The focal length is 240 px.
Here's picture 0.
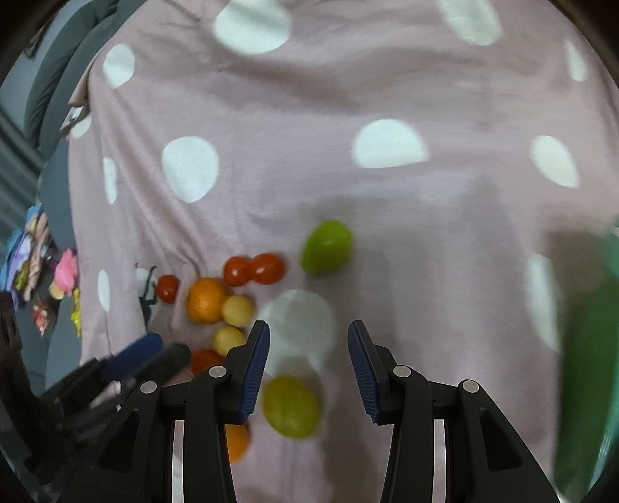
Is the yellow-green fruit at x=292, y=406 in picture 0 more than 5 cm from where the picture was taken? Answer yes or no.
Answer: Yes
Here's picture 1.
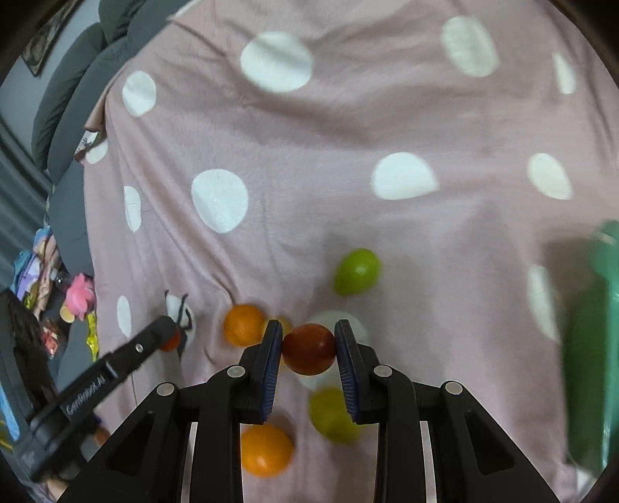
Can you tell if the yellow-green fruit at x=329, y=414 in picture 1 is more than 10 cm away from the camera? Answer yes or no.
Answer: Yes
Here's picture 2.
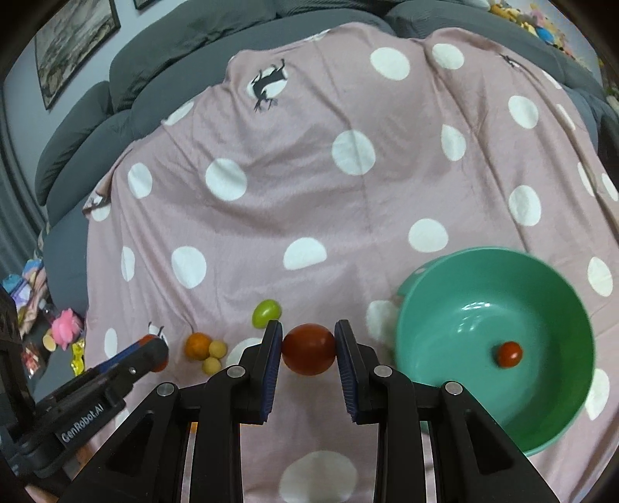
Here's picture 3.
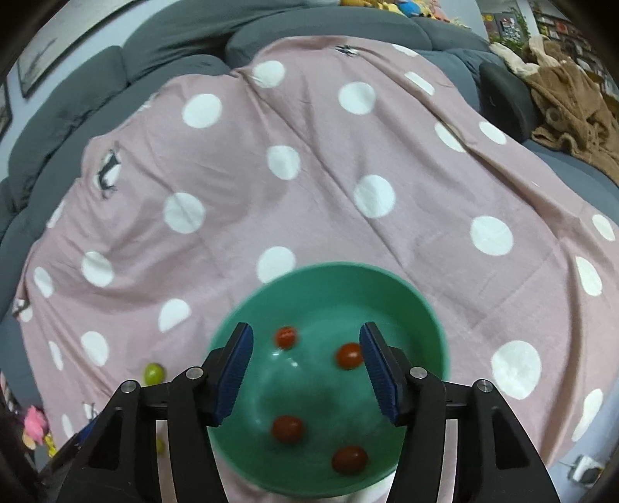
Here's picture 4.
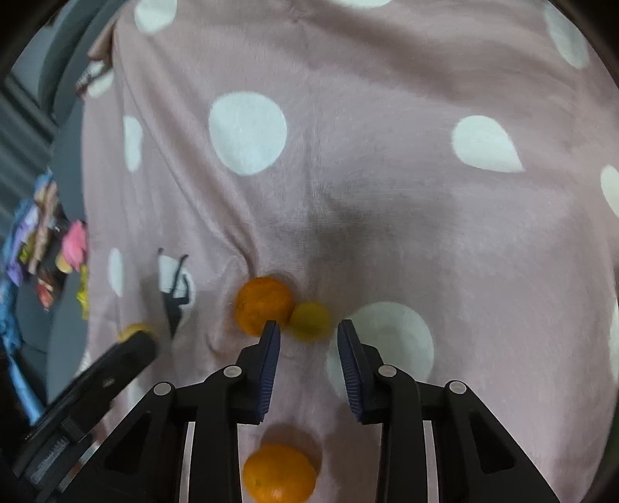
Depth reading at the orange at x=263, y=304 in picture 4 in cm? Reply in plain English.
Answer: The depth of the orange at x=263, y=304 in picture 4 is 14.6 cm.
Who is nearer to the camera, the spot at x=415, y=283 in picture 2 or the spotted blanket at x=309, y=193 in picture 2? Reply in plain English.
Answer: Between the spot at x=415, y=283 in picture 2 and the spotted blanket at x=309, y=193 in picture 2, the one that comes first in depth is the spot at x=415, y=283 in picture 2.
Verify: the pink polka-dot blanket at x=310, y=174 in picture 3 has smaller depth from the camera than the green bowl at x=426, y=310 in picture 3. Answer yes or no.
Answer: No
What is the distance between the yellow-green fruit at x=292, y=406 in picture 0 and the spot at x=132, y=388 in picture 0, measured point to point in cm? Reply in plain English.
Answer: The direct distance between the yellow-green fruit at x=292, y=406 in picture 0 and the spot at x=132, y=388 in picture 0 works out to 8.9 cm.
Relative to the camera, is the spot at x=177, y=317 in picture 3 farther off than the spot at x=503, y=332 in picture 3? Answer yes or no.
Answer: Yes
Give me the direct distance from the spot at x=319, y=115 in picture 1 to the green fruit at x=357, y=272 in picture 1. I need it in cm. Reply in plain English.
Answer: Measured point to point, the spot at x=319, y=115 in picture 1 and the green fruit at x=357, y=272 in picture 1 are 15.3 cm apart.
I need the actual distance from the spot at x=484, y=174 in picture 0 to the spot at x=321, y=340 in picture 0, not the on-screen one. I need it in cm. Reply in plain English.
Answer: The estimated distance from the spot at x=321, y=340 in picture 0 to the spot at x=484, y=174 in picture 0 is 17.3 cm.
